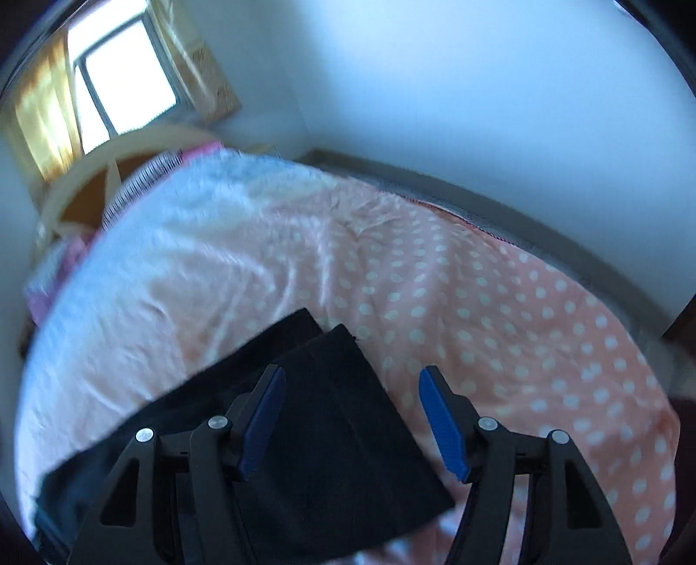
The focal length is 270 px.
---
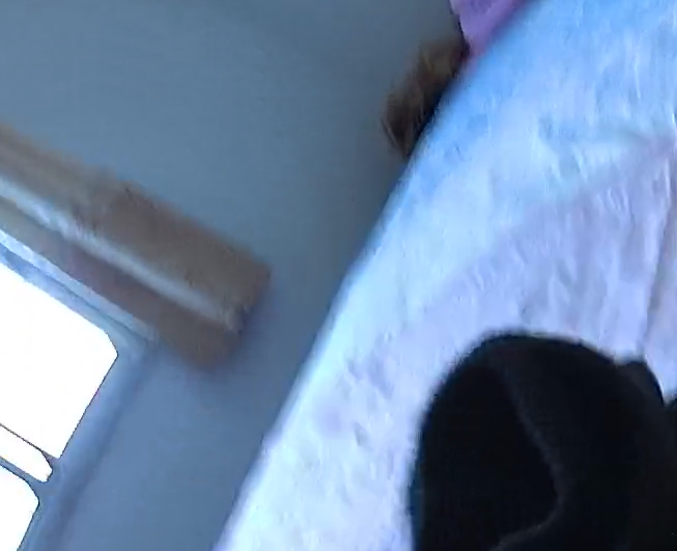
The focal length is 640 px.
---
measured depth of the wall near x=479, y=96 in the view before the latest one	664 mm
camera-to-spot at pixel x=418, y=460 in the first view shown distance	117 mm
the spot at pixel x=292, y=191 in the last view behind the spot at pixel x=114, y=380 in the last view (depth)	328 mm
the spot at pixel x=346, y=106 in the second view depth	2168 mm
